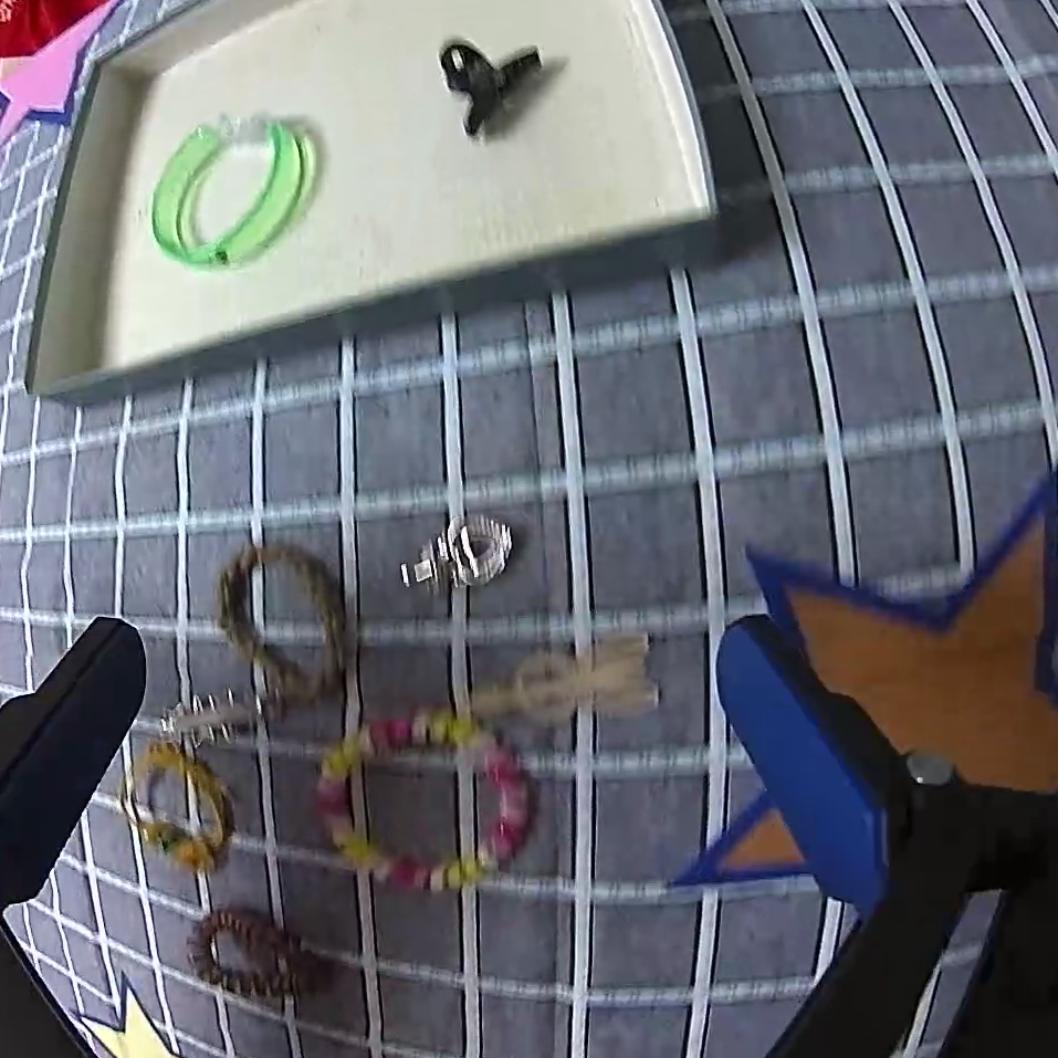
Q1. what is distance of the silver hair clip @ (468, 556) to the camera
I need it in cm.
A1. The silver hair clip @ (468, 556) sits about 21 centimetres away.

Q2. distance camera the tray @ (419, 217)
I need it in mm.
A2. That's 236 millimetres.

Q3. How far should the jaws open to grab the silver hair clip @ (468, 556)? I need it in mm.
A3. I'd estimate 21 millimetres.

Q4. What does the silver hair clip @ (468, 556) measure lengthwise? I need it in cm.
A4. Around 3 centimetres long.

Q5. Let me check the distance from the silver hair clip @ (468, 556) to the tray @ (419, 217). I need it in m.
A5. I get 0.12 metres.

